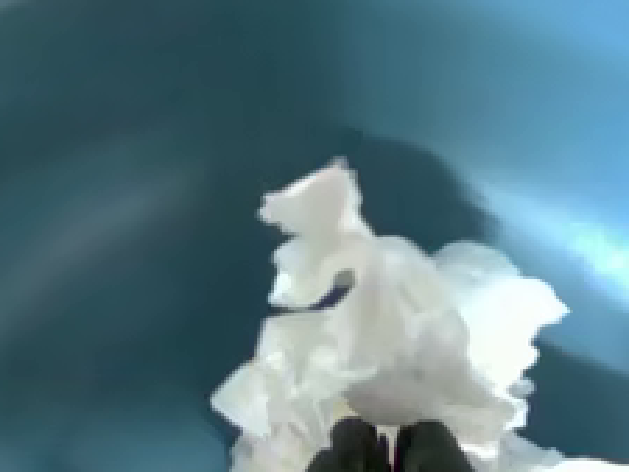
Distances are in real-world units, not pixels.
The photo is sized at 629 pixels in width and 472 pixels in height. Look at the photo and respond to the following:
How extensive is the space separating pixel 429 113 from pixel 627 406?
0.193ft

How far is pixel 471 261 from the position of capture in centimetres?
14.3

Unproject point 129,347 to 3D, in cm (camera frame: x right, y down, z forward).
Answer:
(-2.8, 1.7, 14.4)

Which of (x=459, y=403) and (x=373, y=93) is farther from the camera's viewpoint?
(x=373, y=93)

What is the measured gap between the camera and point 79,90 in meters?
0.123

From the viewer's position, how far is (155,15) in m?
0.118

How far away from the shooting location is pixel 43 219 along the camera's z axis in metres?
0.138

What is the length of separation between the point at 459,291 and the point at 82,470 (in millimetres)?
64

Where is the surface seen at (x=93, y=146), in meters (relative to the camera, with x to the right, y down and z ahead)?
(-0.032, -0.013, 0.133)

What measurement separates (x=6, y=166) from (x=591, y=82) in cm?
8.3

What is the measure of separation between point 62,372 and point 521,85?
0.270 ft

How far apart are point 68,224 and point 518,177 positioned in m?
0.070

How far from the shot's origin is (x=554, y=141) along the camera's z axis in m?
0.138

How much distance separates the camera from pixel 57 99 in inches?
4.82

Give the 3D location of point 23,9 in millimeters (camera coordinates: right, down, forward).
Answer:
(-34, -27, 107)

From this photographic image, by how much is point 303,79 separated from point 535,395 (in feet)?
0.213

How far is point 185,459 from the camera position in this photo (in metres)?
0.145

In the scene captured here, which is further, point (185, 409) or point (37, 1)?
point (185, 409)

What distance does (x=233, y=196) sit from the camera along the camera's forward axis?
143 millimetres

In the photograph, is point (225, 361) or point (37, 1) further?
point (225, 361)

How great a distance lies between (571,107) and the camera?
0.133 m
